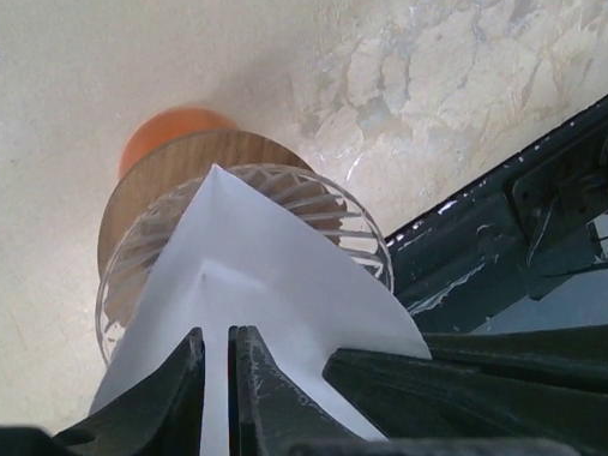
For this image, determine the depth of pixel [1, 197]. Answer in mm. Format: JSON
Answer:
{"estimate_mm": 300}
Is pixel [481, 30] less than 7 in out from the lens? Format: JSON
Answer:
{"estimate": false}
